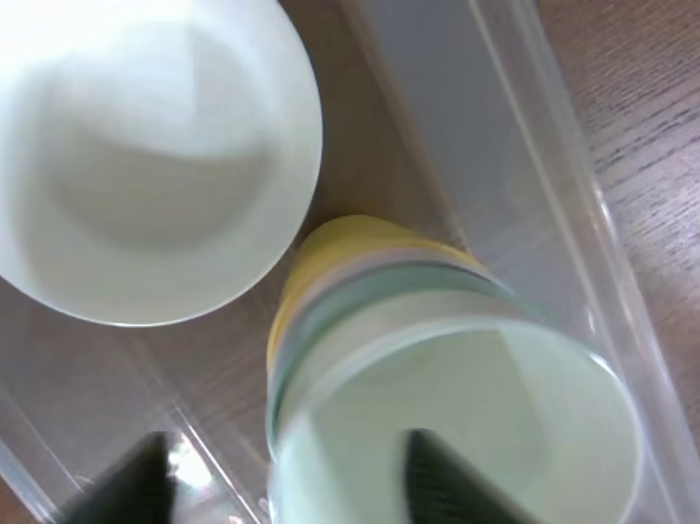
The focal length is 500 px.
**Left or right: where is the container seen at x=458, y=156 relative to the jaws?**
I'd say right.

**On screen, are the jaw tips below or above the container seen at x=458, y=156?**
The jaw tips appear below the container seen at x=458, y=156 in the photo.

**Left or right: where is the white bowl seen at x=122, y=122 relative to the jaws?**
I'd say left.

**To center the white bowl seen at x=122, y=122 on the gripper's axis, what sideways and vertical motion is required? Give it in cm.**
You'd move 6.4 cm left and 4.2 cm up.

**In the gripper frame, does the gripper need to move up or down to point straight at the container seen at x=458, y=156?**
The gripper should go up.

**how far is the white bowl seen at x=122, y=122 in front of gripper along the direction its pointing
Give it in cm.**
12.4 cm forward.

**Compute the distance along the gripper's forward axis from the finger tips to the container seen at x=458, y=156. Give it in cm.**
The container seen at x=458, y=156 is 15.7 cm ahead.

